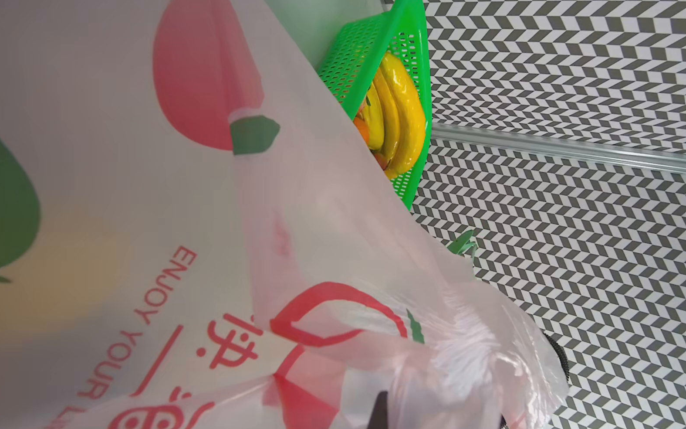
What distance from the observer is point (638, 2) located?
1.256ft

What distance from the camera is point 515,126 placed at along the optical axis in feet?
2.49

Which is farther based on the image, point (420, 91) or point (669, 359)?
point (669, 359)

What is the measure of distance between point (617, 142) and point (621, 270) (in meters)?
0.30

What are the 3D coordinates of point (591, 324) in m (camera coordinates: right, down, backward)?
(0.628, 0.258, -0.657)

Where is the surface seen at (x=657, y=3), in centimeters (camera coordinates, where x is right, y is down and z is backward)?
(43.6, -27.6, -37.5)

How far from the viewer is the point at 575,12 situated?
16.95 inches

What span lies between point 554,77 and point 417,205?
0.46 meters

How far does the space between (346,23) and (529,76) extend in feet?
1.35

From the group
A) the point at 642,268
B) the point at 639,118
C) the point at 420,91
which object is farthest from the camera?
the point at 642,268

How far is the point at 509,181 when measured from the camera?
805 millimetres

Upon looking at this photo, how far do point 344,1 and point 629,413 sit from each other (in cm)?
99.1

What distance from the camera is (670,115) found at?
53.1 centimetres

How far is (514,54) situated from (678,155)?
504 mm

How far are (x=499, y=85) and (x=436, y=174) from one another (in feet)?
1.03

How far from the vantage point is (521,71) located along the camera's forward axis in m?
0.58

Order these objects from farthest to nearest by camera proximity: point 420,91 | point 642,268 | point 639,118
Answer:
point 642,268, point 639,118, point 420,91

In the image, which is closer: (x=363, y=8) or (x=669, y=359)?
(x=363, y=8)

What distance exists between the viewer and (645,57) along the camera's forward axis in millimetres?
448

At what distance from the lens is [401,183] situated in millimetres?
508

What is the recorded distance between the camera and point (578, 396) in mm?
641

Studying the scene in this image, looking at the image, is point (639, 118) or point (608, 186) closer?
point (639, 118)

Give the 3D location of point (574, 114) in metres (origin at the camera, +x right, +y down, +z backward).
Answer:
(0.535, -0.217, -0.632)
